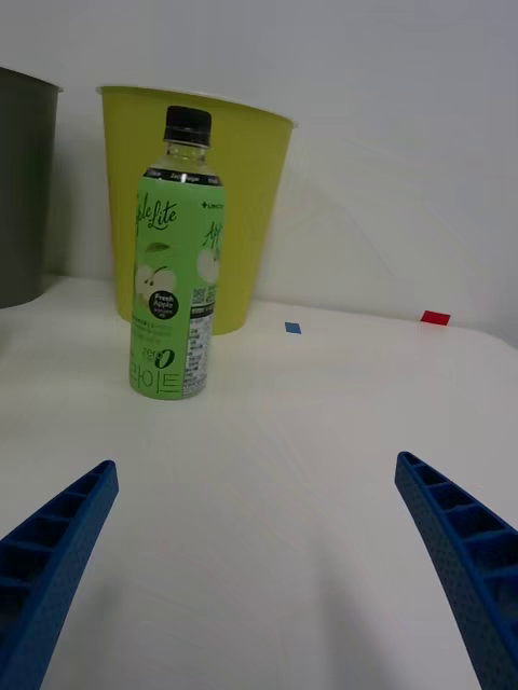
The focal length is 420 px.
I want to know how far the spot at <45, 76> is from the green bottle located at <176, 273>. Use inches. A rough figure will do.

16 in

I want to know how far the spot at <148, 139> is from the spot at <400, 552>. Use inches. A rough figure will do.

15 in

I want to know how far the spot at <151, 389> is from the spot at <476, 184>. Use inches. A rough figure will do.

21 in

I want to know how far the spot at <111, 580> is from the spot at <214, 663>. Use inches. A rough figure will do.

2 in

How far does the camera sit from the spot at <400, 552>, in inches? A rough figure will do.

9 in

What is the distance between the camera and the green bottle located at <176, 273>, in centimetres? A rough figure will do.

29 cm

